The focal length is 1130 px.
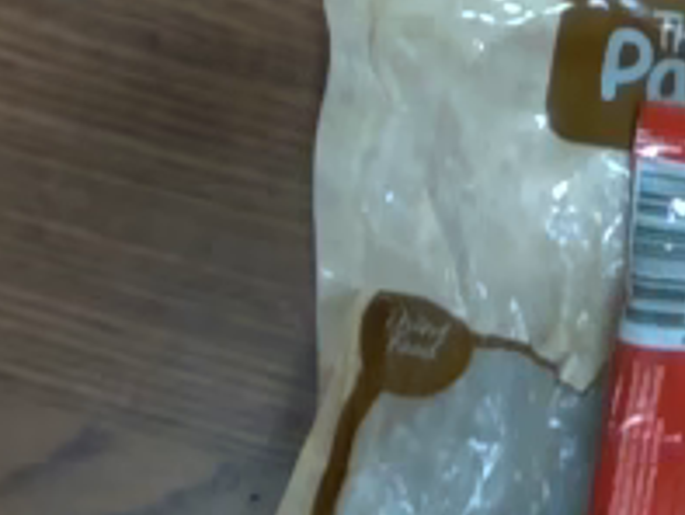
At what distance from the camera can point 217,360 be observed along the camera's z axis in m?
0.249

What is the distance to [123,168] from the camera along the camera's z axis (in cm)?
24.0

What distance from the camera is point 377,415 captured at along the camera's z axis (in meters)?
0.228

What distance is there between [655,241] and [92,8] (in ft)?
0.392

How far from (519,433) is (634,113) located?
0.069 m

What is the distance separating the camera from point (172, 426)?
255mm

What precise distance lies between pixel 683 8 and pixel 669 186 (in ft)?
0.105

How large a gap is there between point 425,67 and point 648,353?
0.064 meters

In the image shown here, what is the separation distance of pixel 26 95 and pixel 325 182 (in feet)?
0.213

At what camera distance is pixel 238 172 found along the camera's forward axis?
23.6 cm

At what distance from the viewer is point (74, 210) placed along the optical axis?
0.245 m

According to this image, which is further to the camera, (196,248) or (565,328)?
(196,248)

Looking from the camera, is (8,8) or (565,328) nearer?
(565,328)

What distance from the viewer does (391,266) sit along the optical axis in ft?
0.724

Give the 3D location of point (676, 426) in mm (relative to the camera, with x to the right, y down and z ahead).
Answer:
(60, 30, 198)

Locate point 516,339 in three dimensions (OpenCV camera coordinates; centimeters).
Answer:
(3.4, 1.6, 21.7)

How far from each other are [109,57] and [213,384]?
7.1 centimetres

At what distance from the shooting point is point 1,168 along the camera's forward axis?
0.803ft

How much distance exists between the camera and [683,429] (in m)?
0.198

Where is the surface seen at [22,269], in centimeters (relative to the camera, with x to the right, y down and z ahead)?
(-6.4, 0.2, 25.1)
